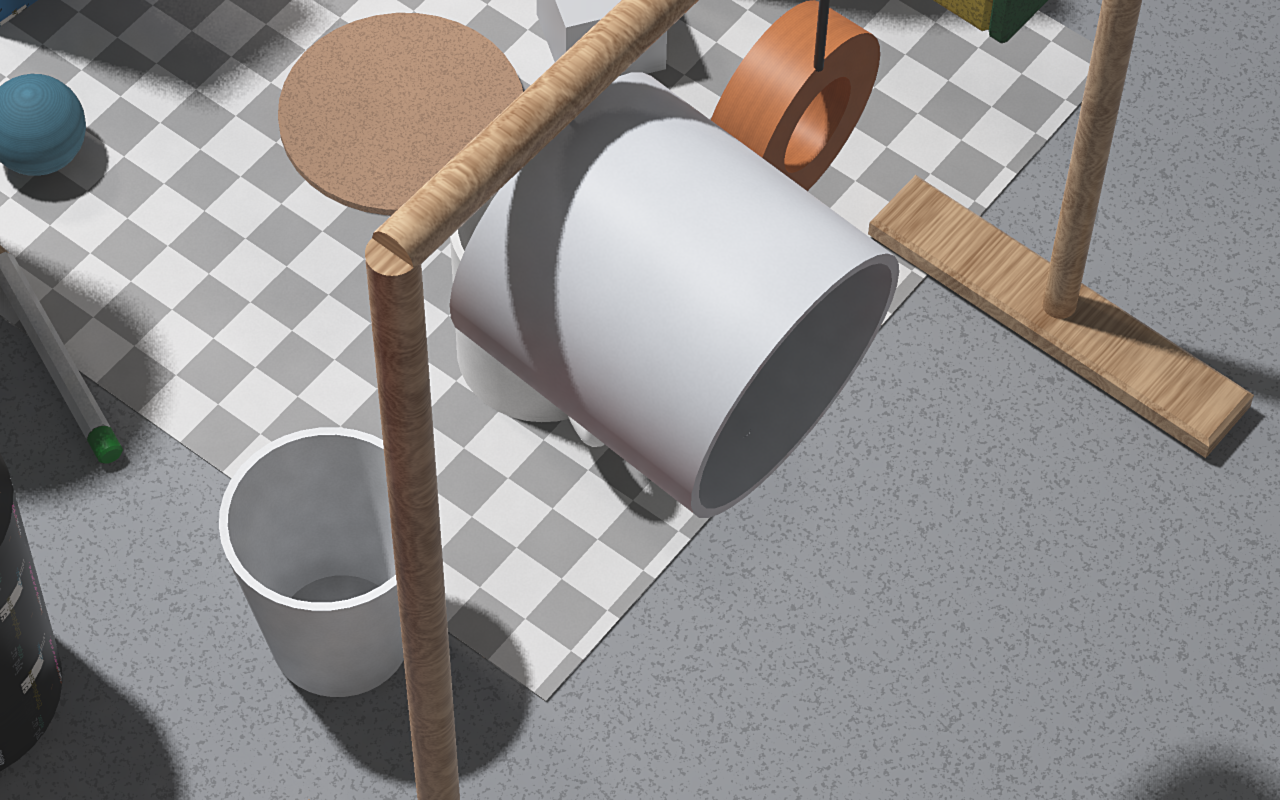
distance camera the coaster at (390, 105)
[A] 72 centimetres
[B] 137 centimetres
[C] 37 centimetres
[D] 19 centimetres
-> B
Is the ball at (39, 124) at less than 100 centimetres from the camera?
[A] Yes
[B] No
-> B
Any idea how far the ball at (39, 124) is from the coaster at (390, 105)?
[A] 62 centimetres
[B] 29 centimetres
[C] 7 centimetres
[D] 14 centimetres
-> D
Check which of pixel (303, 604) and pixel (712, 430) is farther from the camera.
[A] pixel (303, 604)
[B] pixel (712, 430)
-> A
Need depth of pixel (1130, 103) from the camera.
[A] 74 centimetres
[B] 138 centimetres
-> B
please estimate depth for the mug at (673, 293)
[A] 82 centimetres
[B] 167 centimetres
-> A
